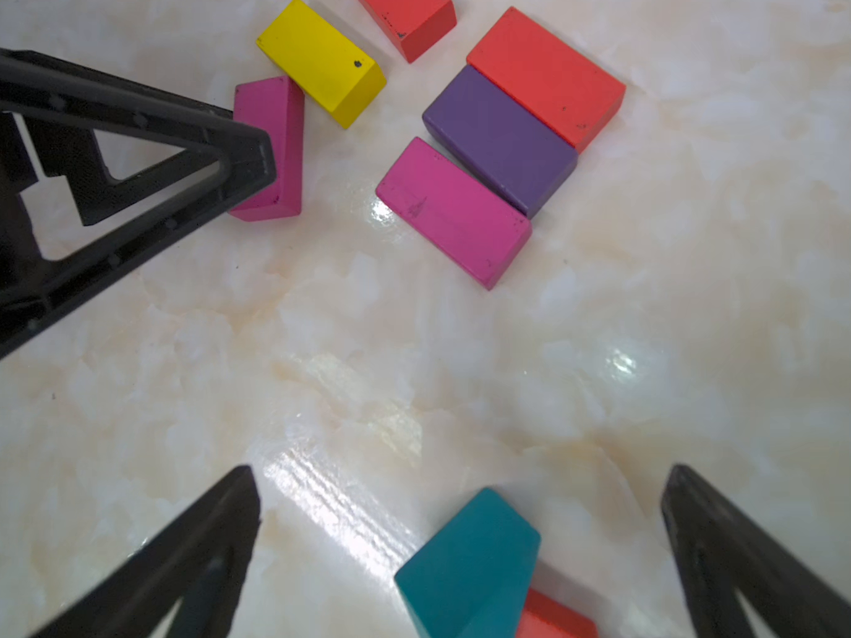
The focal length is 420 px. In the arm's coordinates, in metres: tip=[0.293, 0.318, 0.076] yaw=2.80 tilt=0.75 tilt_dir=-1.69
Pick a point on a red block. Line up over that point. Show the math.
Red block: pixel (553, 618)
Spot straight below the gripper: (495, 451)
Gap right in the image ≈ 0.020 m
Gap up in the image ≈ -0.043 m
Image right, in the arm's axes = (cos(yaw), sin(yaw)) = (cos(2.80), sin(2.80)) = (-0.942, 0.335)
Image up, in the arm's axes = (-sin(yaw), cos(yaw)) = (-0.335, -0.942)
Move = gap right × image right + gap up × image up = 0.020 × (-0.942, 0.335) + (-0.043) × (-0.335, -0.942) = (-0.004, 0.047) m
New position = tip + move = (0.293, 0.318) + (-0.004, 0.047) = (0.289, 0.365) m
Distance to move = √((-0.004)² + 0.047²) = 0.047 m
Lined up before the move (within 0.02 m)? 0.047 ≥ 0.02, so no
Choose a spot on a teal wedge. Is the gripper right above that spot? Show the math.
Teal wedge: pixel (470, 565)
Spot straight below the gripper: (495, 451)
Gap right in the image ≈ -0.005 m
Gap up in the image ≈ -0.027 m
Image right, in the arm's axes = (cos(yaw), sin(yaw)) = (cos(2.80), sin(2.80)) = (-0.942, 0.335)
Image up, in the arm's axes = (-sin(yaw), cos(yaw)) = (-0.335, -0.942)
Move = gap right × image right + gap up × image up = -0.005 × (-0.942, 0.335) + (-0.027) × (-0.335, -0.942) = (0.014, 0.024) m
New position = tip + move = (0.293, 0.318) + (0.014, 0.024) = (0.307, 0.342) m
Distance to move = √(0.014² + 0.024²) = 0.028 m
Lined up (within 0.02 m)? 0.028 ≥ 0.02, so no
